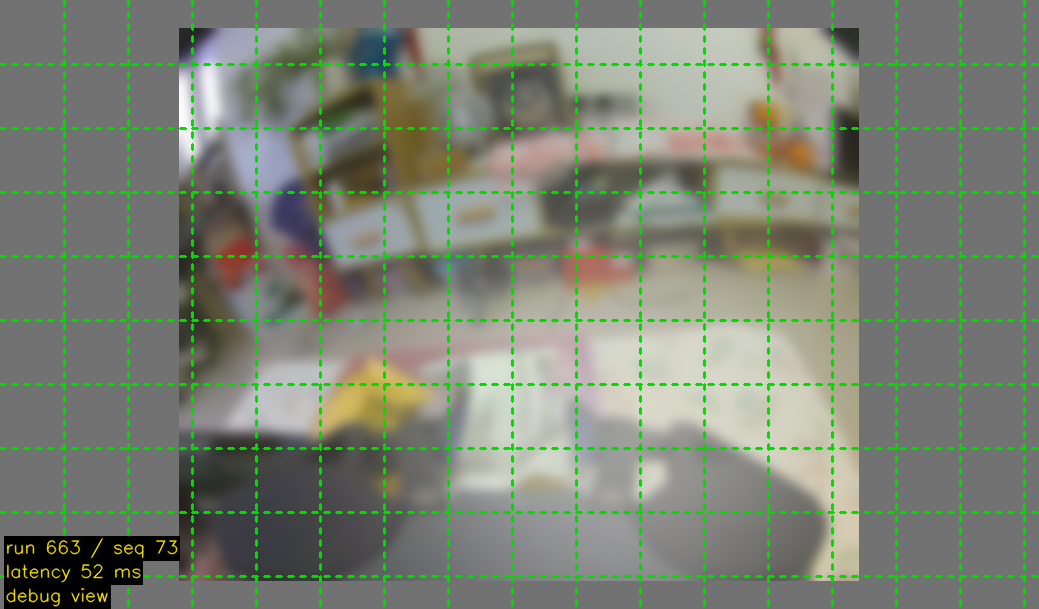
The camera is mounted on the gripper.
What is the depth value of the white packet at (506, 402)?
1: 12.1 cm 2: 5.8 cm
1
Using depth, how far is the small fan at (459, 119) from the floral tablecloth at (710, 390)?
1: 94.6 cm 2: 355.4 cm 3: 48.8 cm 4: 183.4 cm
1
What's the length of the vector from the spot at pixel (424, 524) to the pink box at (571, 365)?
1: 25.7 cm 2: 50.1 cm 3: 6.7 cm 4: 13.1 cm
1
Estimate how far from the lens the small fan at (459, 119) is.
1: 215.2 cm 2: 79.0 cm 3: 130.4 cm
2
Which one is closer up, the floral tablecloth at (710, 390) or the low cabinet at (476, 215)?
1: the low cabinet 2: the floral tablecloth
2
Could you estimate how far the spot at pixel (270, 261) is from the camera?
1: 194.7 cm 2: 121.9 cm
2
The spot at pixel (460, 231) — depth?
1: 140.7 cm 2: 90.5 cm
2
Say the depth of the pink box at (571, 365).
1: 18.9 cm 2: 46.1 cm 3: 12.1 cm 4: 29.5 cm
4
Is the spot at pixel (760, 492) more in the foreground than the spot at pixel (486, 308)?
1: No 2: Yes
2
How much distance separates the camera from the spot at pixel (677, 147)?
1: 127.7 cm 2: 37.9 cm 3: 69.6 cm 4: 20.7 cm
3
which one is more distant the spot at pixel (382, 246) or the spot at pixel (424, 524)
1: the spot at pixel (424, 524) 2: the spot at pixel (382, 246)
2
